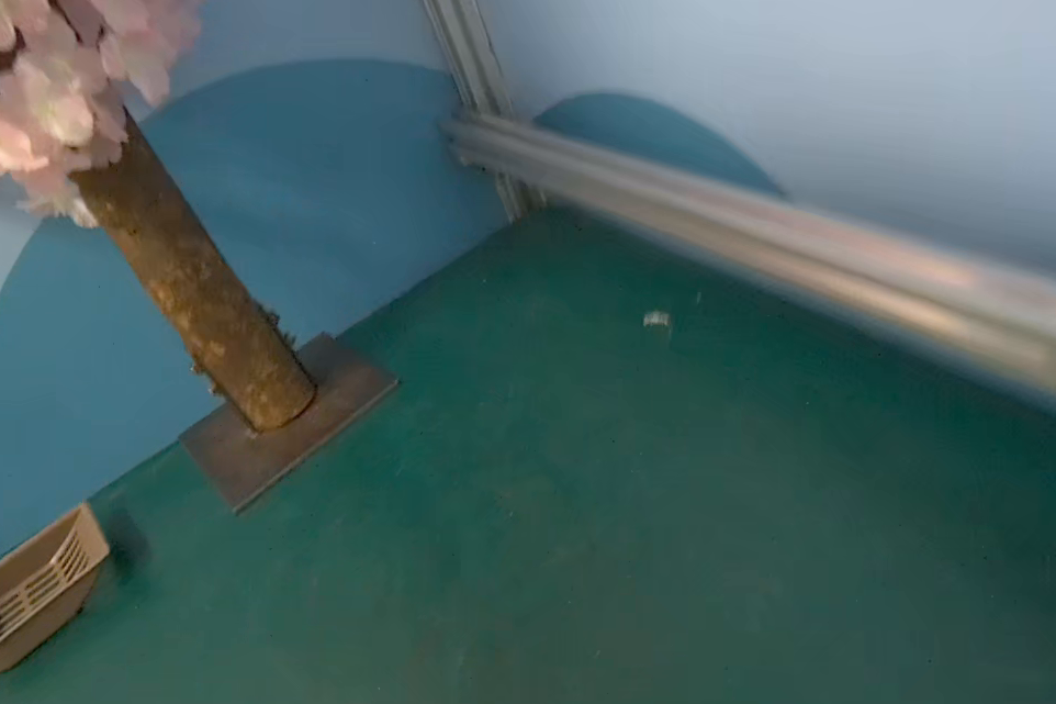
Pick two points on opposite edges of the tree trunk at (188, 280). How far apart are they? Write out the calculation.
Physical span ≈ 5.4 cm
Endpoints: (156, 304), (222, 257)
Span in the image = √((222 - 156)² + (304 - 257)²) = 81 px
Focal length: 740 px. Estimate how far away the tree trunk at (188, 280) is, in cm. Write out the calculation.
Distance = focal length × physical span / span in the image = 740 × 5.4 / 81 = 49.3 cm
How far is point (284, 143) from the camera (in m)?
0.642
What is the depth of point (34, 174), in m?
0.424
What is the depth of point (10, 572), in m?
0.550
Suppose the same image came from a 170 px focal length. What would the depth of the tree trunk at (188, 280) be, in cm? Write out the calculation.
Distance = focal length × physical span / span in the image = 170 × 5.4 / 81 = 11.3 cm
